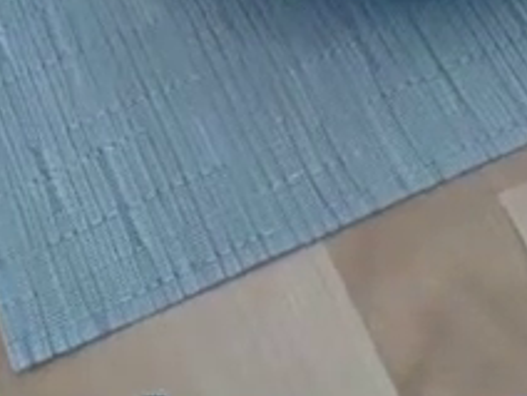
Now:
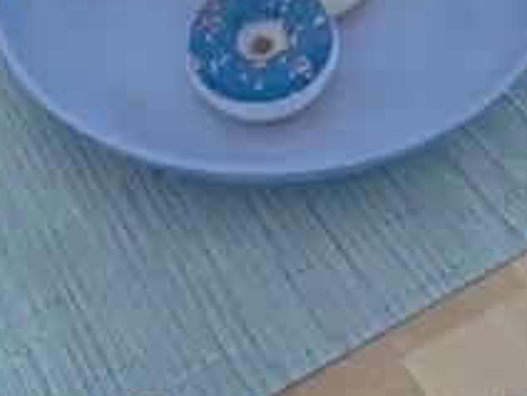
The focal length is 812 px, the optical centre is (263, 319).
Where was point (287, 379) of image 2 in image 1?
[373, 205]
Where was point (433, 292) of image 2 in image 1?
out of view
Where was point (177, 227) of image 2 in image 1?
[267, 35]
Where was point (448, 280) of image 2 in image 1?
out of view
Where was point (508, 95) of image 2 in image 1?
out of view
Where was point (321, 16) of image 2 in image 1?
out of view
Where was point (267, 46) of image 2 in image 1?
out of view
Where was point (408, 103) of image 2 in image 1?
out of view
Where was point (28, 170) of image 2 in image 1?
out of view
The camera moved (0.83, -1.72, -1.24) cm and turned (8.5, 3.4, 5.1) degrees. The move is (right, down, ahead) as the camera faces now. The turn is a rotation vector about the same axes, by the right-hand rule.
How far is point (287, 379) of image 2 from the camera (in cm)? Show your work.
Match in image 1: (373, 205)
Lens distortion: small
With the camera's turn undone = (373, 205) rotated by (-8.5, -3.4, -5.1) degrees = (318, 319)
Disparity in y = 319 - 379 = -60 px
Pixels from centre = 319 - 319 = 0 px
Depth = (focal length · move down - pixels from centre · move ahead) / disparity = (812 · (-1.72) - 0 · (-1.24)) / (-60) = (-1396.64 - 0) / (-60) = -1396.64 / (-60) = 23.3 cm
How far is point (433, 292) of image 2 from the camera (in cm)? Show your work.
Match in image 1: out of view, so can't triangulate
Depth by eye ≈ 24.4 cm
